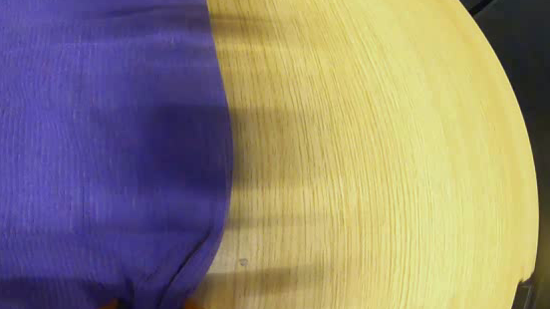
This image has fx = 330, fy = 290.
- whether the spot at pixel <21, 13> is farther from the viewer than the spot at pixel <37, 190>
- yes
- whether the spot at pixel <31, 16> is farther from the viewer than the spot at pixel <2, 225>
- yes
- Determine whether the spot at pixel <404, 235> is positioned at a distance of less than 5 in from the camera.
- no
